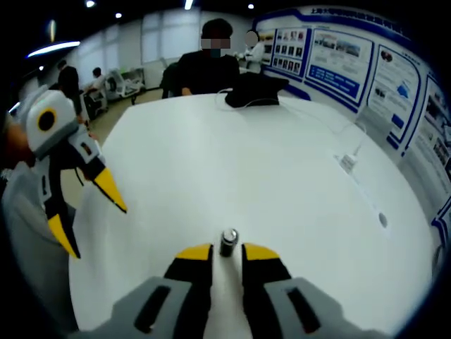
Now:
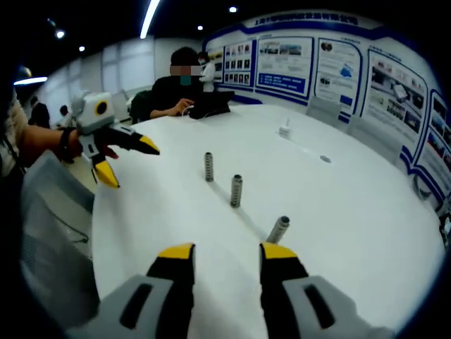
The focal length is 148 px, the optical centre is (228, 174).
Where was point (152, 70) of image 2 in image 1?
[197, 42]
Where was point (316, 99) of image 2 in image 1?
[367, 110]
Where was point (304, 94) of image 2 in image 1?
[356, 100]
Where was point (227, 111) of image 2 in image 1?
[276, 103]
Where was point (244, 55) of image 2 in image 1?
[296, 42]
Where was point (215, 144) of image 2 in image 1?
[253, 164]
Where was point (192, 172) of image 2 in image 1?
[201, 226]
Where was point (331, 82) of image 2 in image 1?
[386, 97]
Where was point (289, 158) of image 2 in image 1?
[349, 216]
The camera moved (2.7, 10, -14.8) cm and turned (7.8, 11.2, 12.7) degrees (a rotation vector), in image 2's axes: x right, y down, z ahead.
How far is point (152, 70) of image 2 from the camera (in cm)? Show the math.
In image 1: (197, 42)
Lens distortion: too large to triangulate
Depth by eye ≈ 312.5 cm
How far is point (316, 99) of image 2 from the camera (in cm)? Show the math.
In image 1: (367, 110)
Lens distortion: too large to triangulate
Depth by eye ≈ 151.7 cm
